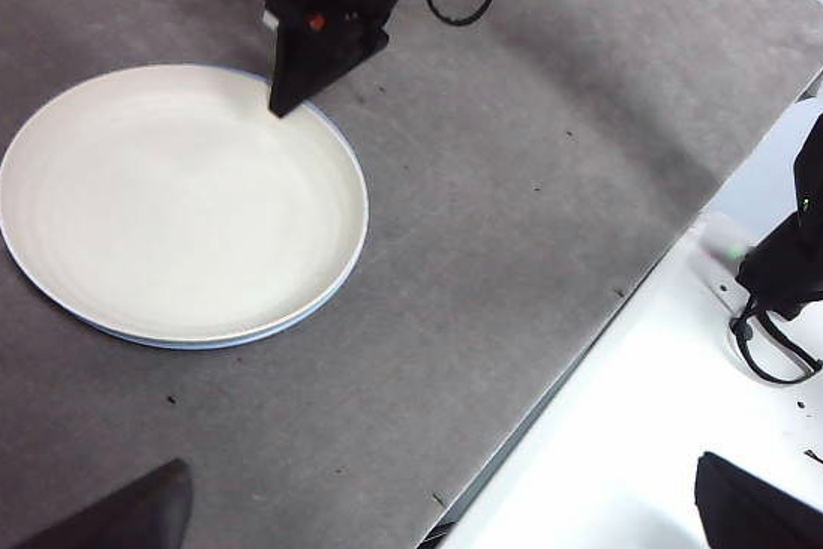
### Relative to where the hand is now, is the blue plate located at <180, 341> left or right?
Left

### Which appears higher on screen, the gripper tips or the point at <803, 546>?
The gripper tips

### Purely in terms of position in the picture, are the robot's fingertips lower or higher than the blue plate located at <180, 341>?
Lower

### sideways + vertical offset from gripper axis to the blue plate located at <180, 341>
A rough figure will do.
15 centimetres left / 8 centimetres down

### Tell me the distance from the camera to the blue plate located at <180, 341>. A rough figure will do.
38 centimetres

